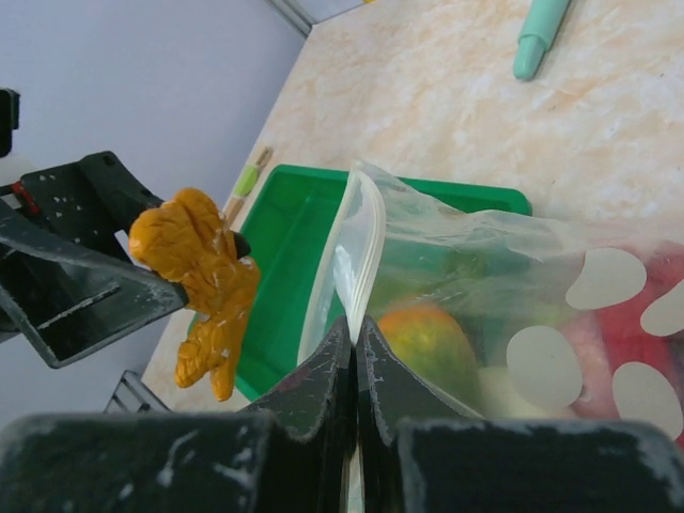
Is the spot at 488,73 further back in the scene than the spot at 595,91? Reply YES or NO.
YES
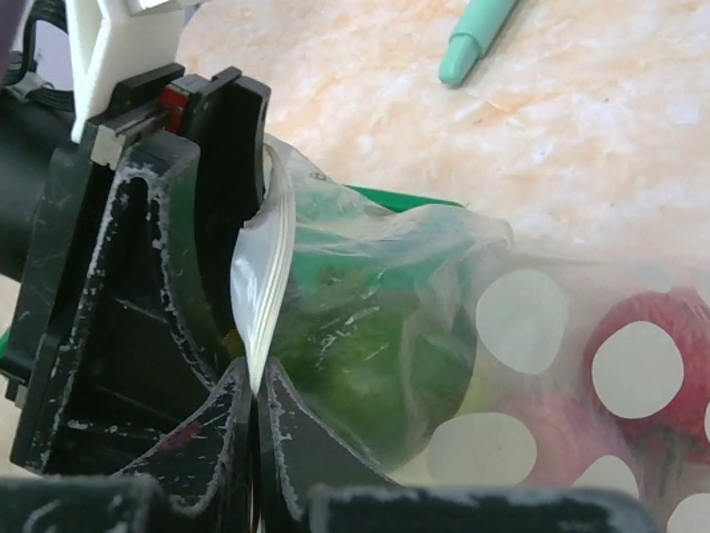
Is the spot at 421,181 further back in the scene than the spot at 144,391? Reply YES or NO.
YES
